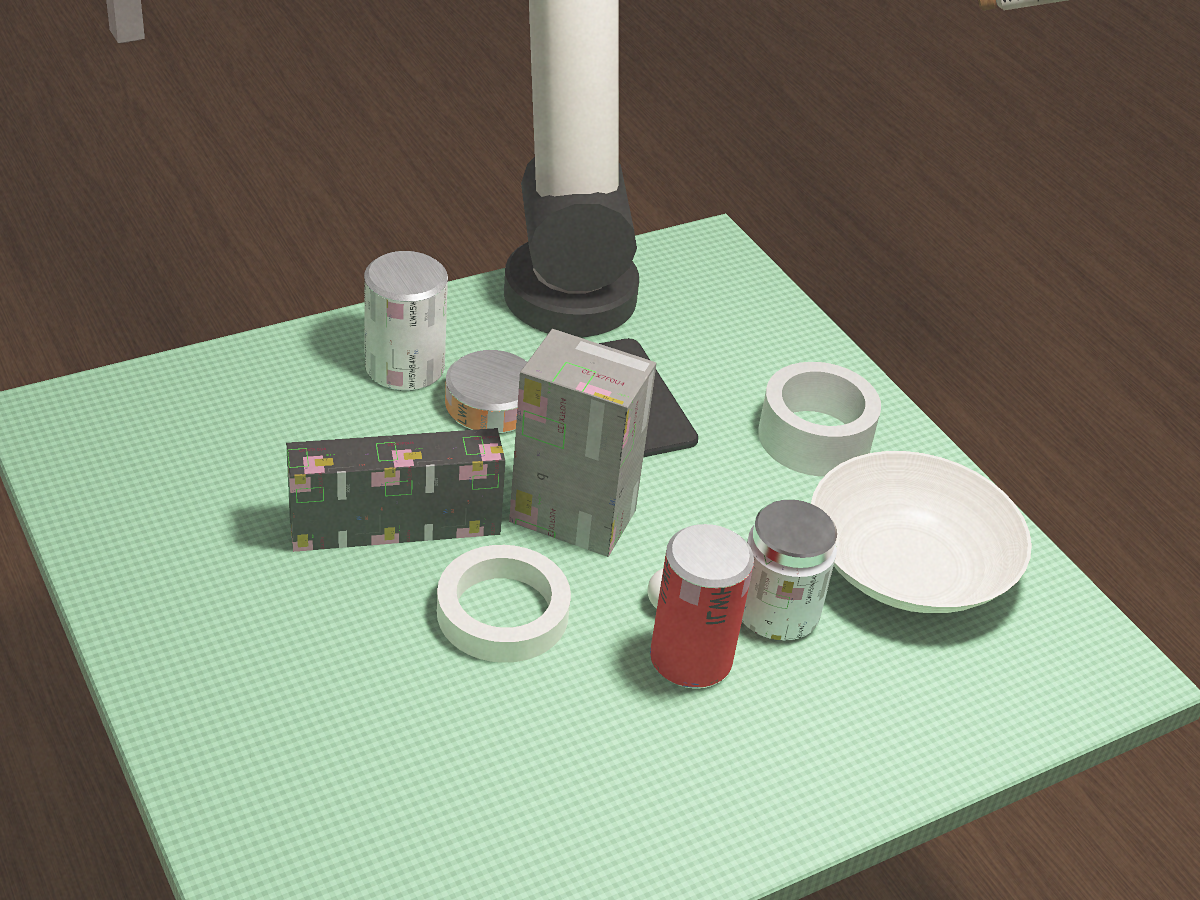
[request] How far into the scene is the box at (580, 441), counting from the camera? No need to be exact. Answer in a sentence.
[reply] The depth of the box at (580, 441) is 1.4m.
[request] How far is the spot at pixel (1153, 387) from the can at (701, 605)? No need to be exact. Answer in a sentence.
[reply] The distance of the spot at pixel (1153, 387) from the can at (701, 605) is about 1.8m.
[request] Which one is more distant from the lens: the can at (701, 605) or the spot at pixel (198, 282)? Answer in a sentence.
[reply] Ranking the can at (701, 605) and the spot at pixel (198, 282) by depth, the farther comes out as the spot at pixel (198, 282).
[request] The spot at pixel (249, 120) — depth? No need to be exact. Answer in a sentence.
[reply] The distance from the camera to the spot at pixel (249, 120) is 3.2m.
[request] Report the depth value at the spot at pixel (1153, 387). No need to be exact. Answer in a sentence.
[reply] The camera depth at the spot at pixel (1153, 387) is 2.8m.
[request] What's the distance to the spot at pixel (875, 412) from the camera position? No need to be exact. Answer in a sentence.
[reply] The camera's distance to the spot at pixel (875, 412) comes out to 1.5m.
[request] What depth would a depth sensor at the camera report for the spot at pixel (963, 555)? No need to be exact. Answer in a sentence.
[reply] From where the picture was taken, the spot at pixel (963, 555) is about 1.5m away.
